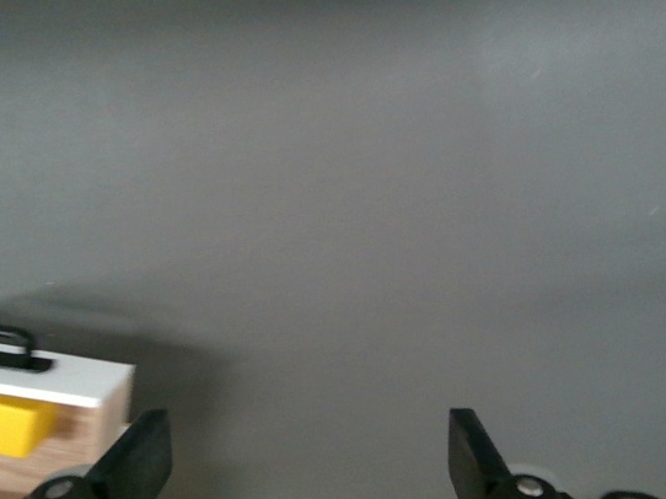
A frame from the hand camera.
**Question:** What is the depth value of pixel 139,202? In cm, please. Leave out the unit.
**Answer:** 57

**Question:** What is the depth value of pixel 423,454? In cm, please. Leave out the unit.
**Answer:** 65

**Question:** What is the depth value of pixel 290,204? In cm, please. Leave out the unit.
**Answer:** 58

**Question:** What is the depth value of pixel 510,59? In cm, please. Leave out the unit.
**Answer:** 56

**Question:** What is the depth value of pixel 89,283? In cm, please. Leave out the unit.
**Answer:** 58

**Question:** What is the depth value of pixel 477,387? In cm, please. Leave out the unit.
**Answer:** 64

